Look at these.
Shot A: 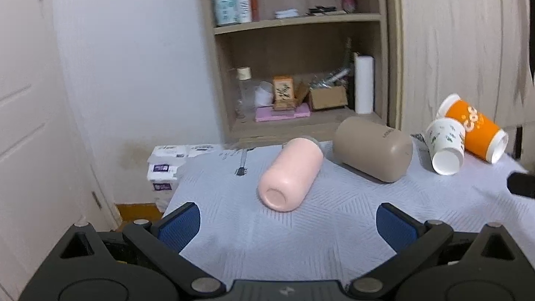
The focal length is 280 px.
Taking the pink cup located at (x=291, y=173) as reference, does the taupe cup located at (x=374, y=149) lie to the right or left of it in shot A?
Right.
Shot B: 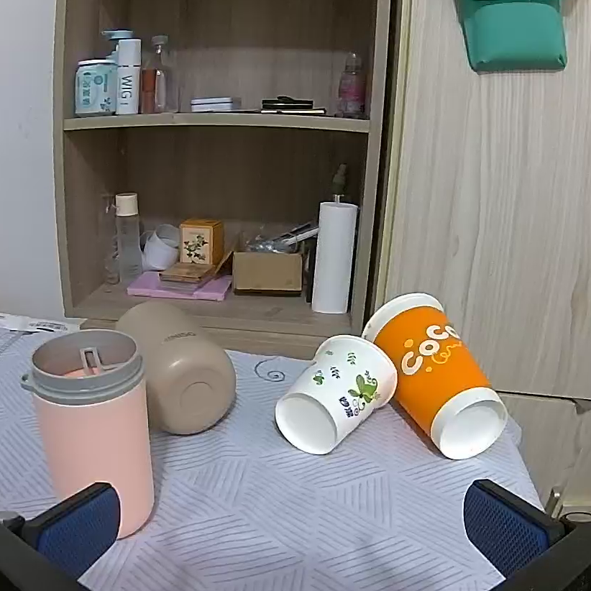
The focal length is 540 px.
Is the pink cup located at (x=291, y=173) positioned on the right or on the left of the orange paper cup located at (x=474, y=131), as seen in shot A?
Left.
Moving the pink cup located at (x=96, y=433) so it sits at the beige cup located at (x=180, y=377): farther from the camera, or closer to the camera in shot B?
Farther.
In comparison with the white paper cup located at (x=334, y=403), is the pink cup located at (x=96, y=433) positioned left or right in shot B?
Left.
